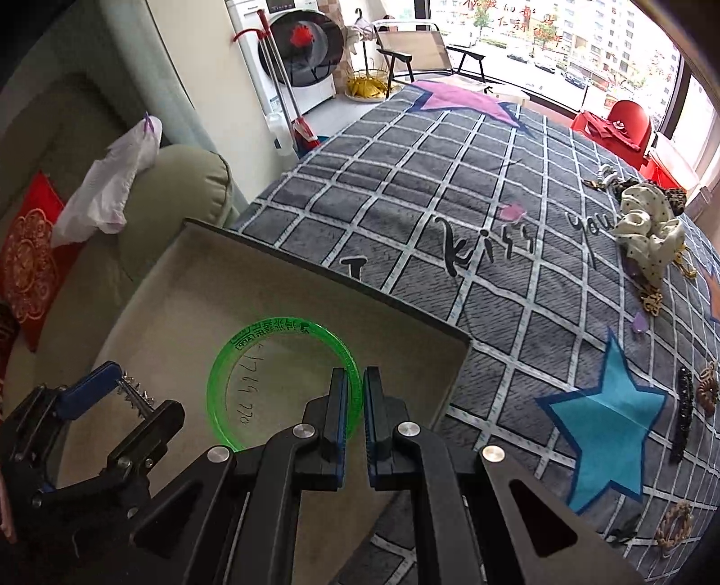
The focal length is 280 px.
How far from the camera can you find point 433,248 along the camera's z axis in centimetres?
17.1

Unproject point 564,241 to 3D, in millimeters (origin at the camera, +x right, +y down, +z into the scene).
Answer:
(164, -51, 163)

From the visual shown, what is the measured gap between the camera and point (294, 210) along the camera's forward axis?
205 millimetres

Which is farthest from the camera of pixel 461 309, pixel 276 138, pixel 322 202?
pixel 276 138

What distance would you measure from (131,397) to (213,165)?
1.257ft

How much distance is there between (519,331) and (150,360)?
0.244 meters

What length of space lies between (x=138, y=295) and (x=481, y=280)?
0.779 ft

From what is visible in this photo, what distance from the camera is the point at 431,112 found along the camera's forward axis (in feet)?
0.867

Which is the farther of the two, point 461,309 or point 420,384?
point 461,309

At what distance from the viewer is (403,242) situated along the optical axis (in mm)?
176

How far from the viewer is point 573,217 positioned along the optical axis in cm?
17.2

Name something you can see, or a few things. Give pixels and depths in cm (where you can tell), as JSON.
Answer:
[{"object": "grey checked blanket", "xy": [405, 203], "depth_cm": 19.2}, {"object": "hair clip", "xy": [134, 396], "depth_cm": 12.8}, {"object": "box", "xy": [180, 288], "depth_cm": 18.2}, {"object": "cream scrunchie", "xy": [647, 234]}, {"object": "translucent green bangle", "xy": [252, 355]}]

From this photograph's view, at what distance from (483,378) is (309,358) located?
9.3cm

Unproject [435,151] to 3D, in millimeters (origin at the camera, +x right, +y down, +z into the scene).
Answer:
(78, -146, 222)

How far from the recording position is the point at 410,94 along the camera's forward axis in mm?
294

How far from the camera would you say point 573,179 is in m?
0.194

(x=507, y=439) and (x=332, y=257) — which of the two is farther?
(x=332, y=257)

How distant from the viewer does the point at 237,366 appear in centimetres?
14.7
